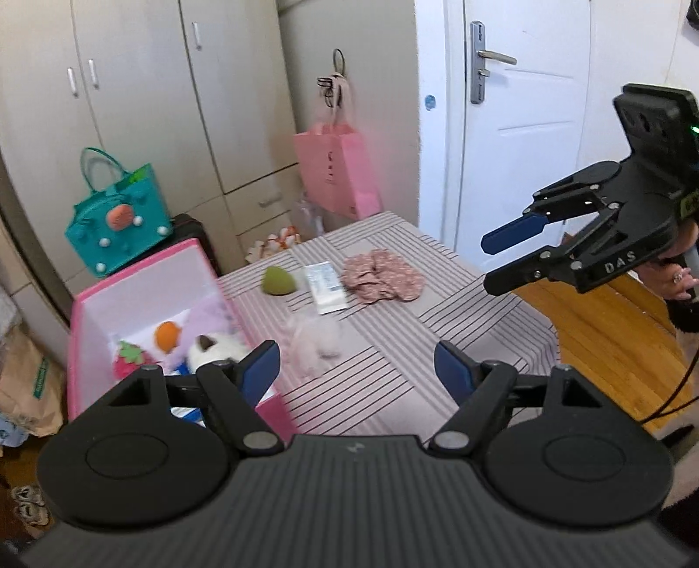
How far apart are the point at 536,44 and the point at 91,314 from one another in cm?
123.9

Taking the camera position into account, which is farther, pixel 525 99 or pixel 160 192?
pixel 160 192

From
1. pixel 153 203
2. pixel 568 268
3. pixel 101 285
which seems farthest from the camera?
pixel 153 203

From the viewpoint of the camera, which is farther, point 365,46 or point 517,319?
point 365,46

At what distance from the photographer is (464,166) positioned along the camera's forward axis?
32.09 inches

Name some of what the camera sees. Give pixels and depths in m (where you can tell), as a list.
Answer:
- white door [515, 131]: 0.843 m
- white plush [216, 352]
- orange plush [167, 334]: 0.375 m

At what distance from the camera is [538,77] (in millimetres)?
769

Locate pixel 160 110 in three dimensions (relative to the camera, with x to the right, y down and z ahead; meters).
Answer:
(-0.614, -0.509, 0.814)

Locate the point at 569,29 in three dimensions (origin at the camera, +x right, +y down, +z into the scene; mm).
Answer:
(754, -840, 706)

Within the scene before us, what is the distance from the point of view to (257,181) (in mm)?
1186

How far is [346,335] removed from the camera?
41.0 centimetres

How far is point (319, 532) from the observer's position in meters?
0.04

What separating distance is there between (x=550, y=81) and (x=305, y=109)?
88.1 cm

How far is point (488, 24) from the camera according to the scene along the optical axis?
0.59 metres

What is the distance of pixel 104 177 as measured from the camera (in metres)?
0.78

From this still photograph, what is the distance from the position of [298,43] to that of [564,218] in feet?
3.61

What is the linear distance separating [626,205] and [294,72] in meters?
1.19

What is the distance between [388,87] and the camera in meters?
0.70
